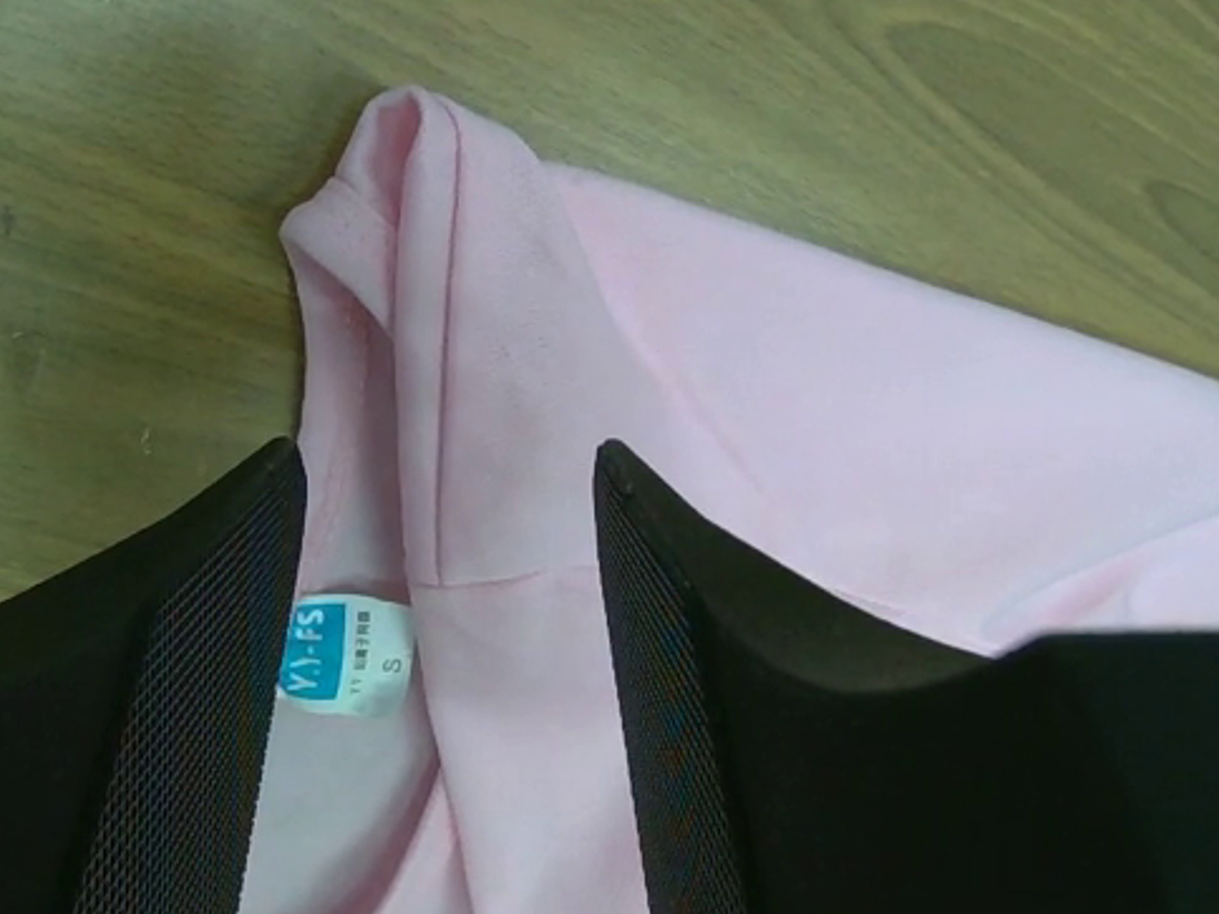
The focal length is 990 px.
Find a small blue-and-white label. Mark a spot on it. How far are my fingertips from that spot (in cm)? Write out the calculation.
Where the fingertips would meet: at (442, 464), depth ≈ 14.9 cm
Small blue-and-white label: at (351, 653), depth ≈ 20.5 cm
Forward = object depth - fingertip depth = 20.5 - 14.9 = 5.6 cm
Right of the fingertips ≈ -2.1 cm
Down from the fingertips ≈ 4.7 cm
Total distance = √(forward² + right² + down²) = √(5.6² + (-2.1)² + 4.7²) = 7.6 cm
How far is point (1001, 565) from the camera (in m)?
0.267
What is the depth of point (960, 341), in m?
0.246
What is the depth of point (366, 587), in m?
0.208
